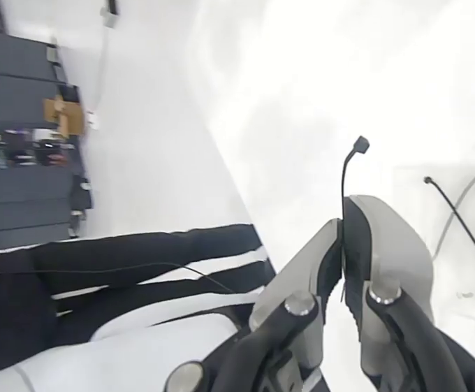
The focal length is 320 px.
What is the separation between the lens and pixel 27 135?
4608 millimetres

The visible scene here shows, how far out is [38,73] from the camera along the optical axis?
4555mm

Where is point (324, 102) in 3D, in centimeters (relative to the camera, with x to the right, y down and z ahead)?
(8.3, -8.9, 29.0)

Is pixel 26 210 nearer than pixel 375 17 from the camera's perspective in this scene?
No

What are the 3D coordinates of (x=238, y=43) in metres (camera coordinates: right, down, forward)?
(0.007, -0.181, 0.402)

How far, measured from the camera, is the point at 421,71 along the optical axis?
0.201 m

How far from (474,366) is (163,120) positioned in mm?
2666

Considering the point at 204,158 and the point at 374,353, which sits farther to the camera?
the point at 204,158

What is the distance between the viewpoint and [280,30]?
33.5cm

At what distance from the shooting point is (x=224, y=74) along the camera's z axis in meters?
0.436

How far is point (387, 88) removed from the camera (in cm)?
22.9

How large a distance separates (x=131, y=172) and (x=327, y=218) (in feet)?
10.617

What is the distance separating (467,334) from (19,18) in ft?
20.071

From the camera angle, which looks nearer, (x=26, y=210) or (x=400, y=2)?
(x=400, y=2)

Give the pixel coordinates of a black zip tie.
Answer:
(361, 145)

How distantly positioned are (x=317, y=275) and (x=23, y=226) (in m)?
5.368

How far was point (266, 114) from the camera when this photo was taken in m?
0.368

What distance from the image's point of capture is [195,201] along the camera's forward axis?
7.608 feet
